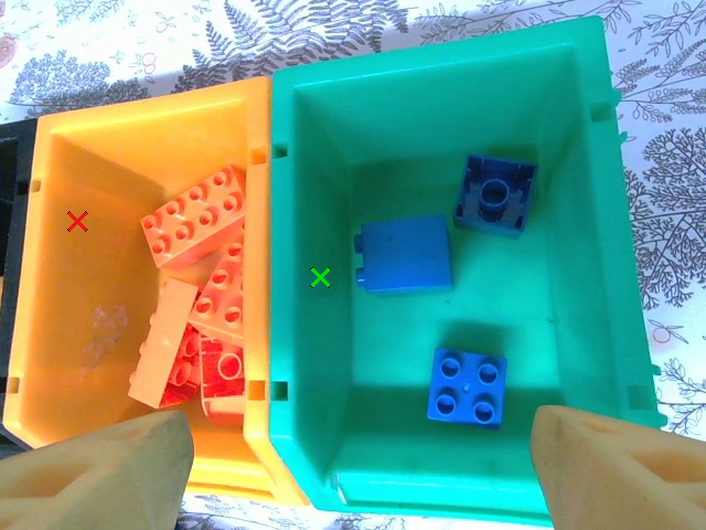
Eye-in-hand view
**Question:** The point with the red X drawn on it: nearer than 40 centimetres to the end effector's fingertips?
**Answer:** Yes.

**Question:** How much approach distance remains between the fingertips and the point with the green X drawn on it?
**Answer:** Roughly 9.1 centimetres.

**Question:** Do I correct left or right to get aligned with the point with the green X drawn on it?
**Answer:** Left.

